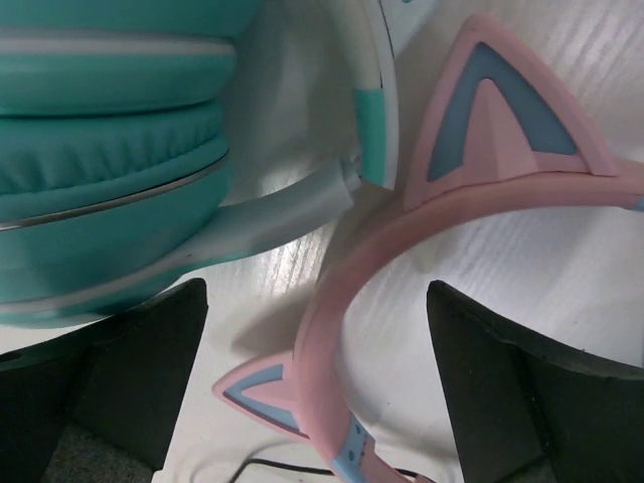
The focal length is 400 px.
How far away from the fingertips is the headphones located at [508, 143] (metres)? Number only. 0.083
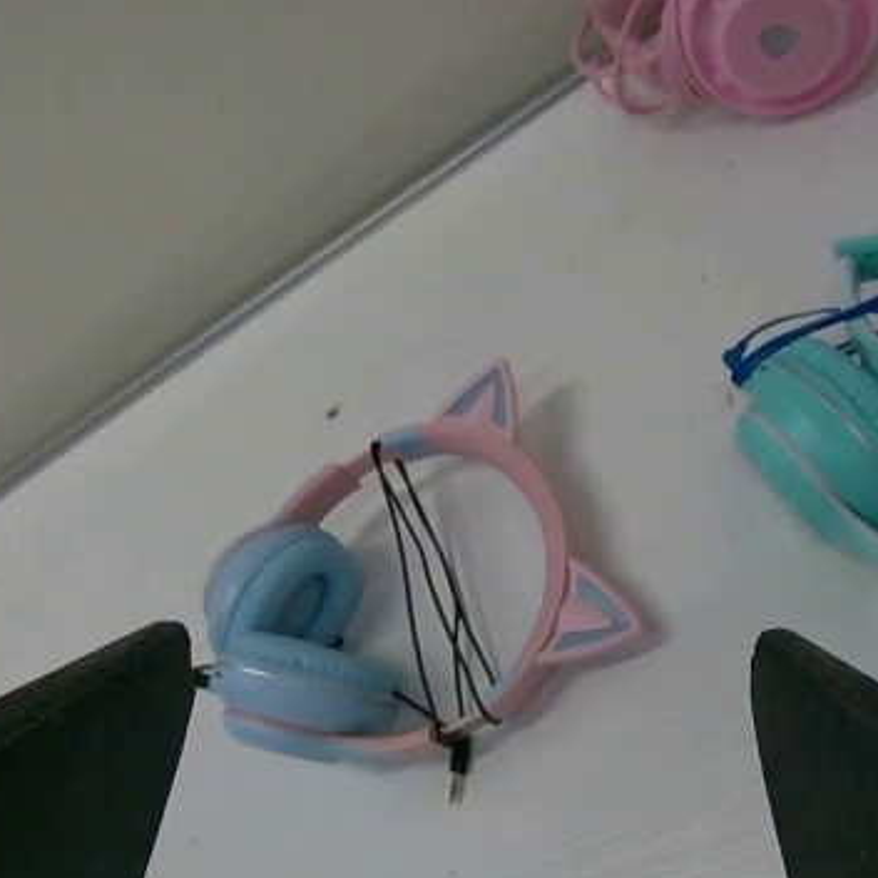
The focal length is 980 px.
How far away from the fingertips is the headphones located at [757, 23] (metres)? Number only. 0.445
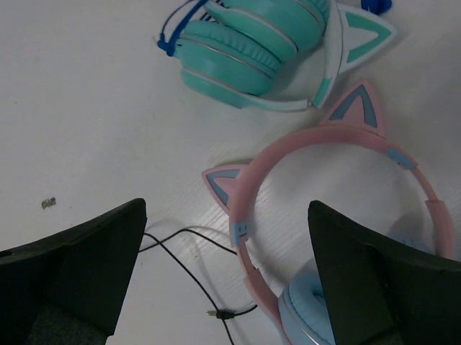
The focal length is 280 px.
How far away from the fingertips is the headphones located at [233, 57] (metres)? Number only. 0.125
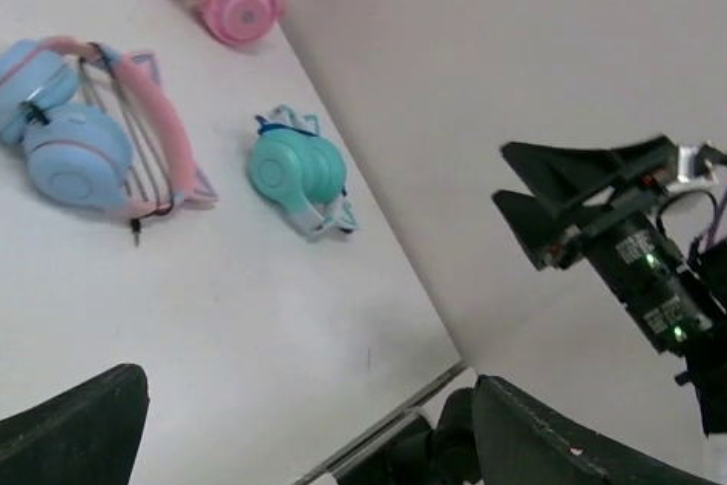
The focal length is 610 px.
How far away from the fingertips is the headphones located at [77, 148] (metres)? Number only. 0.392
